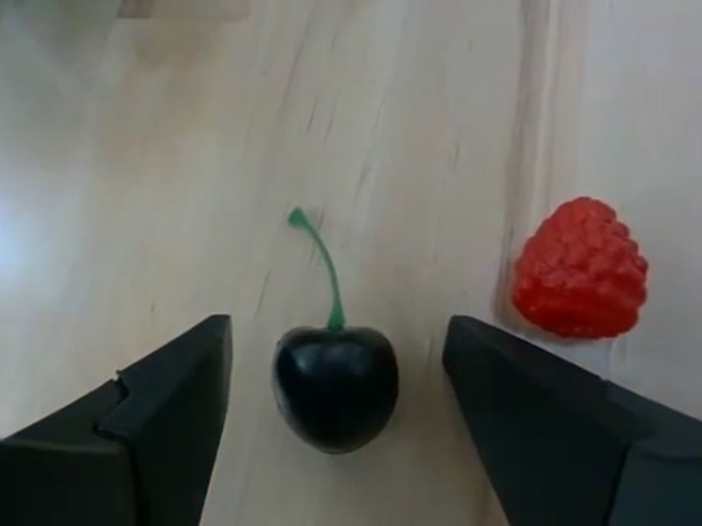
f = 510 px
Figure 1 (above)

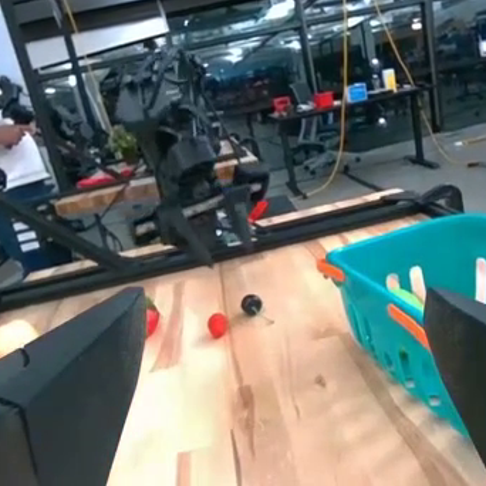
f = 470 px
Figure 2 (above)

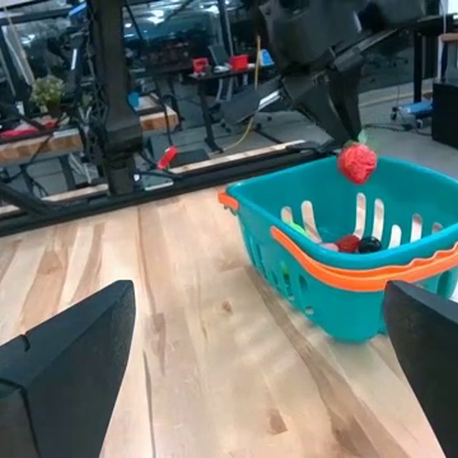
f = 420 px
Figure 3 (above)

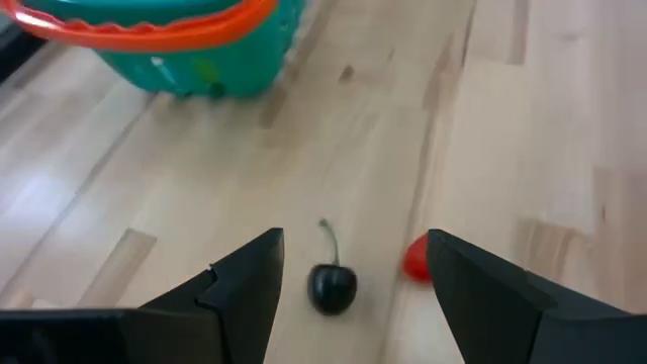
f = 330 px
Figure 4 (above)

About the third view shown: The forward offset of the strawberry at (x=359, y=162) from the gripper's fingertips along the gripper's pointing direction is 0.239 metres.
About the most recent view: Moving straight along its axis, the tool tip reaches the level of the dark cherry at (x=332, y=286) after 0.037 metres.
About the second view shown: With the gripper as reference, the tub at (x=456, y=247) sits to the right.
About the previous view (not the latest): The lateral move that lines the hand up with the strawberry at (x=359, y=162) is 0.093 metres right.
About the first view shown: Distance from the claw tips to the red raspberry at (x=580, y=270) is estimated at 0.047 metres.
